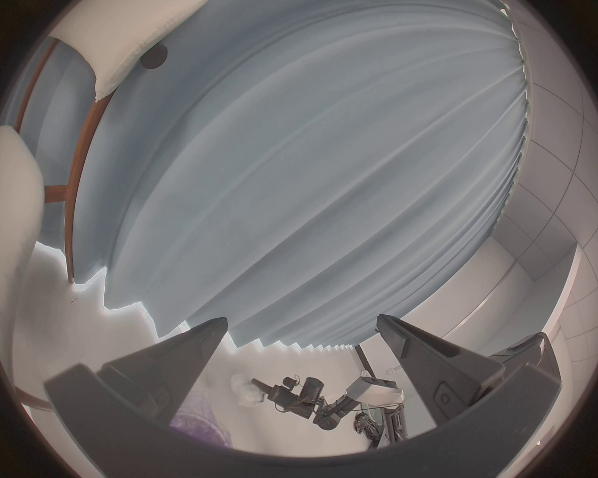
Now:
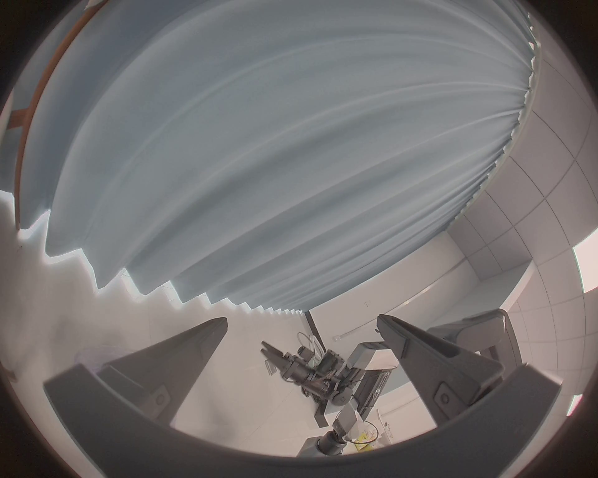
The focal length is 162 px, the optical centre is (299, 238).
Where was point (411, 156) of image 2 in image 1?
[442, 181]
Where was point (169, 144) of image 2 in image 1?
[225, 222]
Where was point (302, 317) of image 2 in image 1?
[353, 352]
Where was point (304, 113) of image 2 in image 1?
[343, 183]
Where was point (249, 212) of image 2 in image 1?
[301, 269]
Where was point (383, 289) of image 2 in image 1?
[436, 313]
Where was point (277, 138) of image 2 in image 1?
[322, 209]
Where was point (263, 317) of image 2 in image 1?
[313, 355]
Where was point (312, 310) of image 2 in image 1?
[362, 344]
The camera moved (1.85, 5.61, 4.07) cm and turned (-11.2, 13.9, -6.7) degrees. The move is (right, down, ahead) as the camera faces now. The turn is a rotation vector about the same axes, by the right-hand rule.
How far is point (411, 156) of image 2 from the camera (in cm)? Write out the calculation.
In image 1: (442, 181)
Lens distortion: too large to triangulate
Depth by eye ≈ 47.3 cm
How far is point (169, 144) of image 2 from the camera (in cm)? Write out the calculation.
In image 1: (225, 222)
Lens distortion: too large to triangulate
Depth by eye ≈ 21.2 cm
